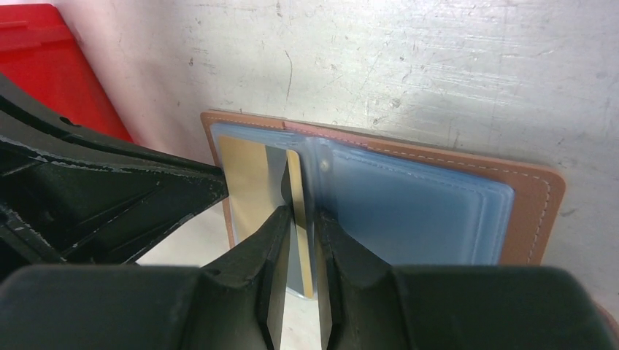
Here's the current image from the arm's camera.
Operator: Which way, and how far, should the hand shift sideways to be centered on the thin credit card? In centimetres, please.
Robot: Left by 2.0 centimeters
Operator: Robot, how far forward along the gripper's pointing direction is the thin credit card from your fingertips? In centimetres, please.
Robot: 2.1 centimeters
